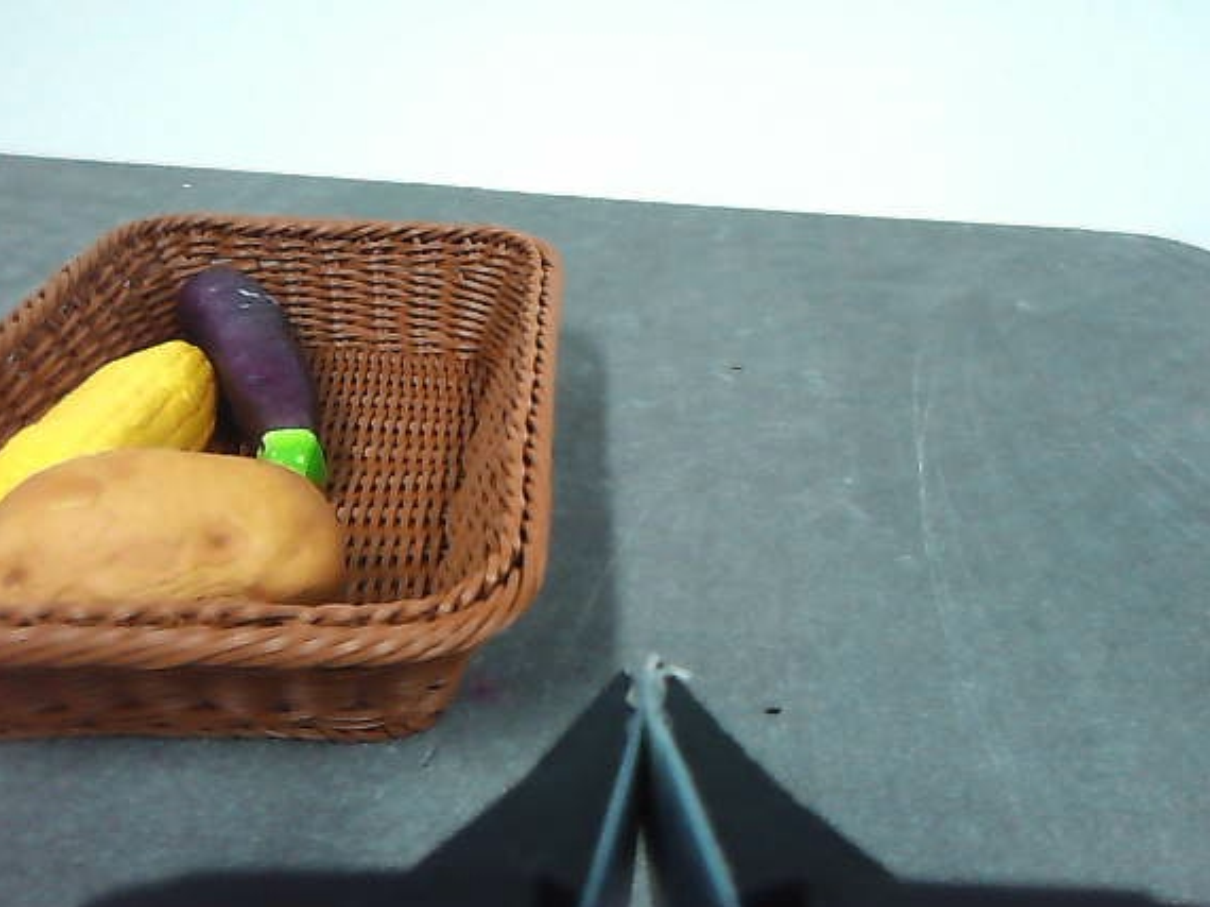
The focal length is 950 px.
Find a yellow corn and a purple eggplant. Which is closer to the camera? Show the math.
Yellow corn: pixel (105, 421), depth ≈ 29.8 cm
Purple eggplant: pixel (249, 362), depth ≈ 35.5 cm
Depths: 29.8 < 35.5
Closer to the camera: yellow corn
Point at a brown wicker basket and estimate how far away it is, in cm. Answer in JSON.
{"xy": [436, 370], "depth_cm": 44.2}
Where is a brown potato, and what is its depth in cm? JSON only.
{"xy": [149, 534], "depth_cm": 23.7}
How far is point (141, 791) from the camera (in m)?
0.255
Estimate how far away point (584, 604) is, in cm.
33.1
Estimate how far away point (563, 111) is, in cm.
68.4
